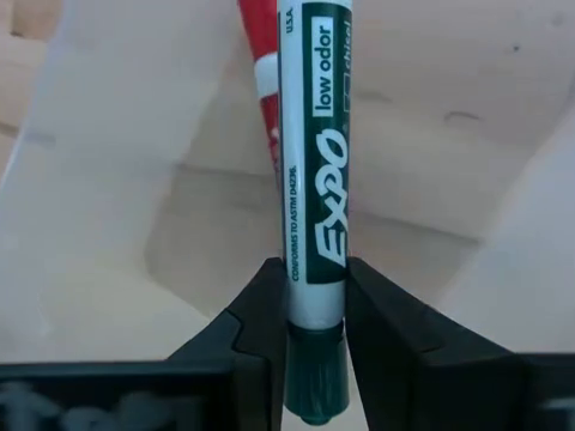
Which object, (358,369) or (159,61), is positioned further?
(159,61)

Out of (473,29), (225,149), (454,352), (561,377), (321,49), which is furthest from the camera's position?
(225,149)

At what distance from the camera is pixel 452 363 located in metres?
0.056

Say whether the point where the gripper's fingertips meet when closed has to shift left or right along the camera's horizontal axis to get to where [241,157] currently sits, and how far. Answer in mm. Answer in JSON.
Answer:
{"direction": "left", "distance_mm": 27}

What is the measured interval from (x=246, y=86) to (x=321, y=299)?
0.296 feet

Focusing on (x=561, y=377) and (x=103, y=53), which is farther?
(x=103, y=53)

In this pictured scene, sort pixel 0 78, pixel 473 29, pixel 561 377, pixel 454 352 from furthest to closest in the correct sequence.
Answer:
pixel 0 78 → pixel 473 29 → pixel 454 352 → pixel 561 377

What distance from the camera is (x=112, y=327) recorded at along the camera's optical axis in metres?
0.176

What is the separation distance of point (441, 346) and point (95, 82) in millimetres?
165

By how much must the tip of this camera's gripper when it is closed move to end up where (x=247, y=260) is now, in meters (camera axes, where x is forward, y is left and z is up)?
(0.045, 0.025, 0.000)

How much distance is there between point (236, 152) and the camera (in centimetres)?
15.0

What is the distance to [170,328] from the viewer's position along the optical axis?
0.168 metres

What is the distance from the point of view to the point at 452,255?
0.135 metres

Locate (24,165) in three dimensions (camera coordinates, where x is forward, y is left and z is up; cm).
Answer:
(17.7, 12.1, 2.3)

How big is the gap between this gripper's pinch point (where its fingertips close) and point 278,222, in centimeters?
4.4

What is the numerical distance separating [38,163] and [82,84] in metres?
0.042

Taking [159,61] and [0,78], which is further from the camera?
[0,78]

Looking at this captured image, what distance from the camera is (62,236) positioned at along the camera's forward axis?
177 millimetres

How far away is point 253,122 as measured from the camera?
0.479ft

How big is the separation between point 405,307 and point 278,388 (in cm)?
2.9

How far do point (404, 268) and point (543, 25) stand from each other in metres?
0.087

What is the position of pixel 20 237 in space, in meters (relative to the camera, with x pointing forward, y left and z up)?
(0.183, 0.127, -0.011)

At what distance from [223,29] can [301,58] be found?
0.252 ft

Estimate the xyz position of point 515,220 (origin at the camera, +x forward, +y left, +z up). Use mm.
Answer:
(129, -76, -2)

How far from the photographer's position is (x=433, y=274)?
0.137m

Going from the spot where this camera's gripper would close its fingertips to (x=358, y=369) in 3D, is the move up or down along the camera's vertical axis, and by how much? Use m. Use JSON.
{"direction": "down", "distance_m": 0.019}

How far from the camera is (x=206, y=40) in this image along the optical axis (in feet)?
0.485
